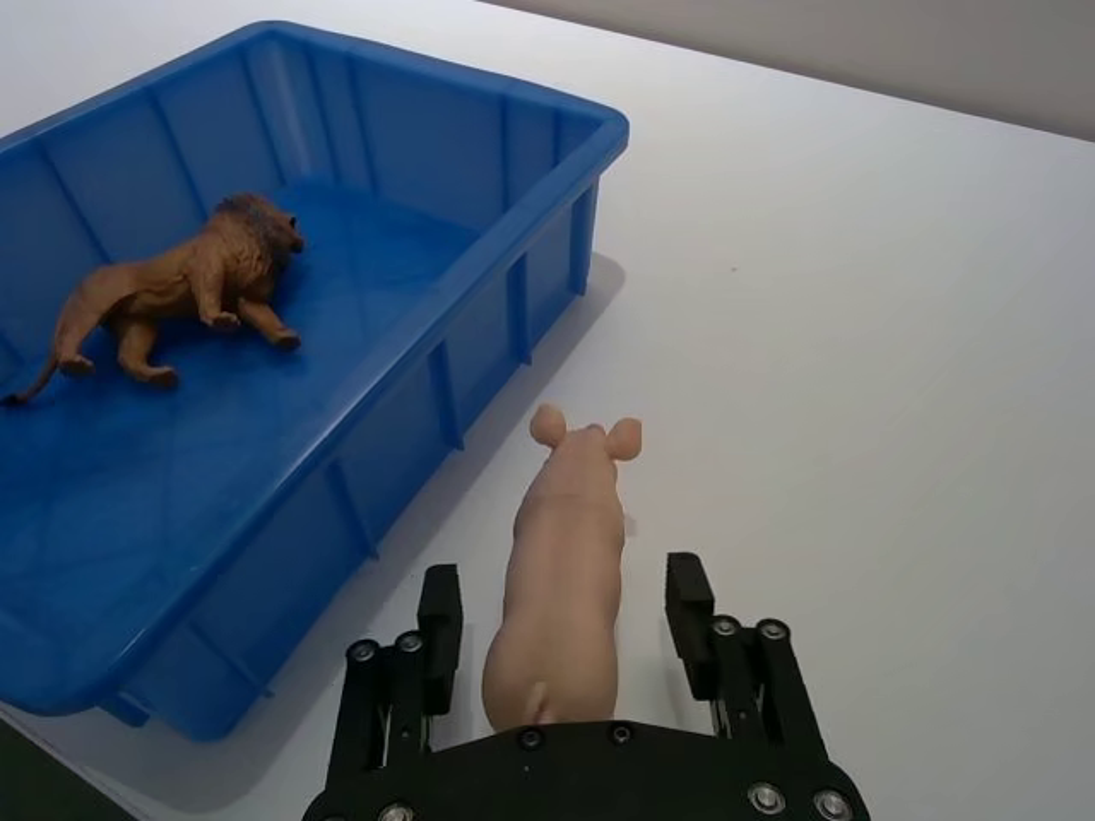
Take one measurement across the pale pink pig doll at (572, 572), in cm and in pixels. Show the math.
Physical size ~ 2.7 cm
Edges: (508, 566), (621, 577)
Size in the image = sqrt((621 - 508)**2 + (577 - 566)**2) = 114 px
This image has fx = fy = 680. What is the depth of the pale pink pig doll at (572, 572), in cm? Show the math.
Depth = focal length * physical size / size in the image = 680 * 2.7 / 114 = 16.1 cm
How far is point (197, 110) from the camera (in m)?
0.27
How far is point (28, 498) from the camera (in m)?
0.22
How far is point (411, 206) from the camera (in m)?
0.32
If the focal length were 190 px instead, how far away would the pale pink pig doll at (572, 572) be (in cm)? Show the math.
Depth = focal length * physical size / size in the image = 190 * 2.7 / 114 = 4.5 cm
